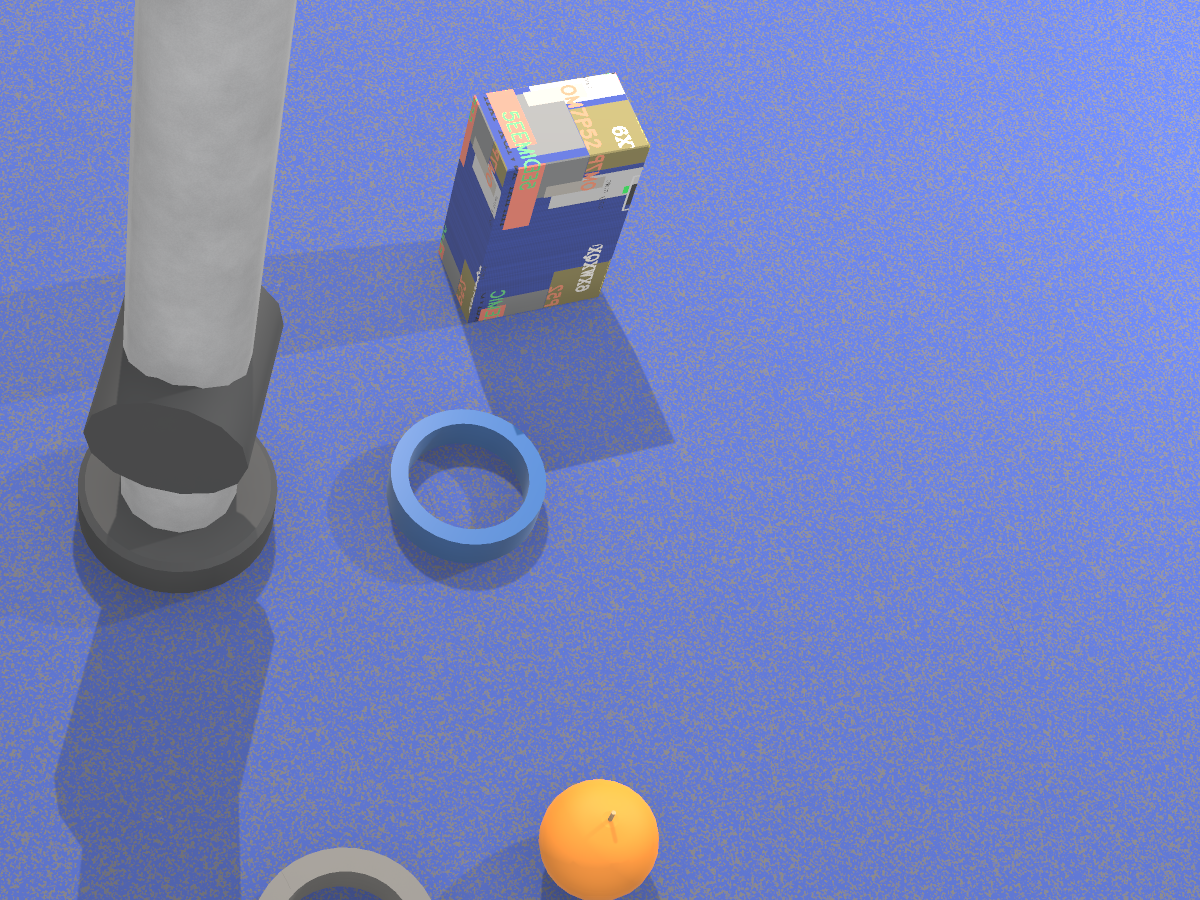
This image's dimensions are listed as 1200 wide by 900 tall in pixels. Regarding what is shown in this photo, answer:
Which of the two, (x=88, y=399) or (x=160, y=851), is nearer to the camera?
(x=160, y=851)

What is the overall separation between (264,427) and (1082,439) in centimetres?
55.6

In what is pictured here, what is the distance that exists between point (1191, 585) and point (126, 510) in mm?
694

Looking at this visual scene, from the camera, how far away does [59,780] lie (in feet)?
3.961

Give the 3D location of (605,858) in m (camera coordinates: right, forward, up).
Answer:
(0.003, 1.187, -0.225)

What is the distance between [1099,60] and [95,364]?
81.4 centimetres

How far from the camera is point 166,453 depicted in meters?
1.162

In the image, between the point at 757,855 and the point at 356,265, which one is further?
the point at 356,265

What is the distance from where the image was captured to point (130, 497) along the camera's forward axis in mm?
1254

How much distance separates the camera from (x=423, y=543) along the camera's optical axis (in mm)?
1323

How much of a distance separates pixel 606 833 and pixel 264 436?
0.346m

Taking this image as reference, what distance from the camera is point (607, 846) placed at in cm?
118.7

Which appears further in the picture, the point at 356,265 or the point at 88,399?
the point at 356,265

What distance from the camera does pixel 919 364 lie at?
1.483 meters

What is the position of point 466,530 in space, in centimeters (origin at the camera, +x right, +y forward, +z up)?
(-8.2, 131.5, -4.9)

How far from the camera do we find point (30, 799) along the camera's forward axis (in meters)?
1.198

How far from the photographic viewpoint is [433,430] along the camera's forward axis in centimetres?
134.8
